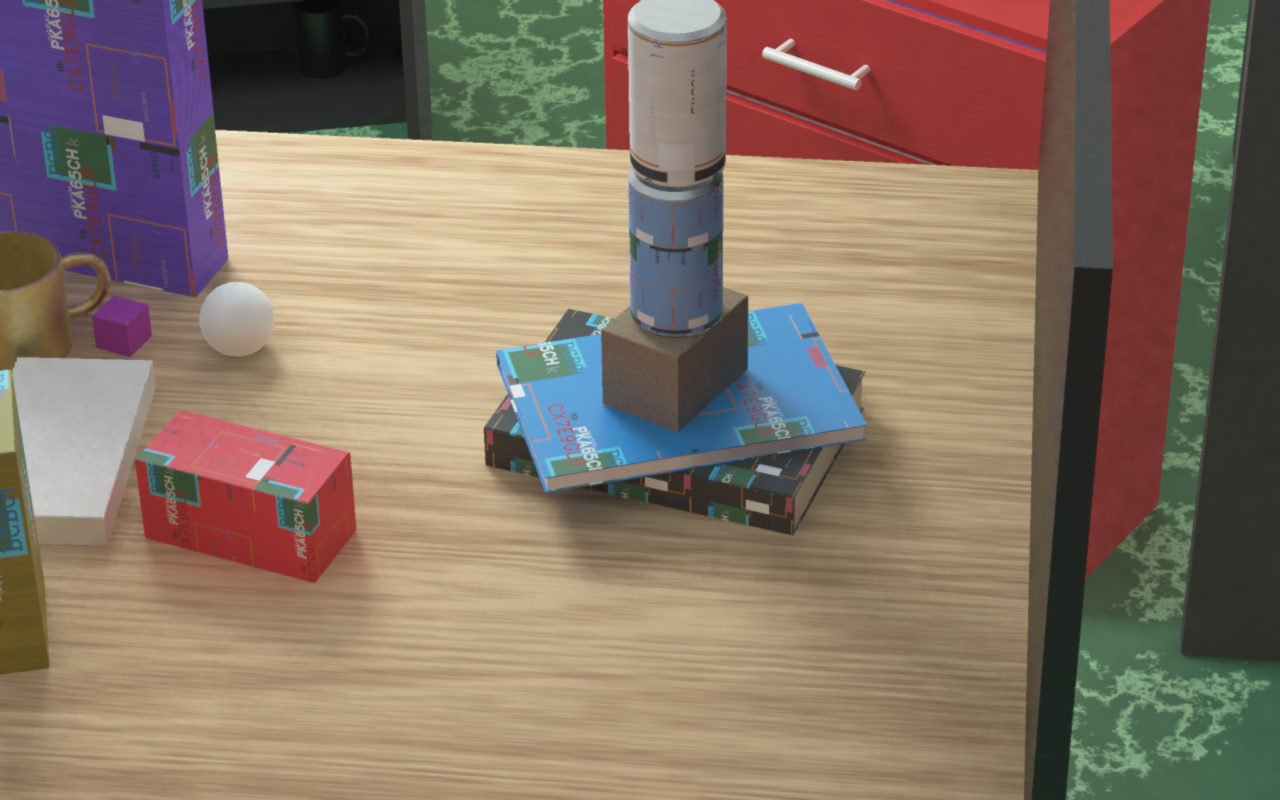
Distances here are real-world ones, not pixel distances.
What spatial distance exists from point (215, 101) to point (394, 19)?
27.3 cm

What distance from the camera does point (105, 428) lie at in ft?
7.725

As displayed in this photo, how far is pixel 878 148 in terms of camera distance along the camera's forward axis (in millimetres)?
3143

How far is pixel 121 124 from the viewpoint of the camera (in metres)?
2.462

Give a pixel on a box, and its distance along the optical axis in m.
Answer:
(673,366), 2.272 m

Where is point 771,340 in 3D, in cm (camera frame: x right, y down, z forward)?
(9.7, -4.4, 239.6)

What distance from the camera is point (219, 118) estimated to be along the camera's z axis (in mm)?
4116

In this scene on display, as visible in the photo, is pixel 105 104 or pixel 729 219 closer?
pixel 105 104

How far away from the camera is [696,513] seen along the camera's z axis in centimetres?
230.7

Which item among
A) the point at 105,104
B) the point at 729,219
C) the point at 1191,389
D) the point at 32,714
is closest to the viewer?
the point at 32,714

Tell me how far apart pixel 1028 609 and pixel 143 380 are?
0.682 m

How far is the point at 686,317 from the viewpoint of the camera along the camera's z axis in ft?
7.447

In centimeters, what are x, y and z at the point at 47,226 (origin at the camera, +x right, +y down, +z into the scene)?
(-46.7, -13.7, 254.8)

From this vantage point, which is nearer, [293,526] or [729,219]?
[293,526]

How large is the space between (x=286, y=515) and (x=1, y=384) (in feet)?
0.717

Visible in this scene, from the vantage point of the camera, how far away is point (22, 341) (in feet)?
7.981

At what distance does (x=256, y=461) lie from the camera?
7.369 feet

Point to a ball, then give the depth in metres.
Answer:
[237, 319], 2.433 metres

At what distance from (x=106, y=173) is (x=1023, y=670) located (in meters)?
0.826
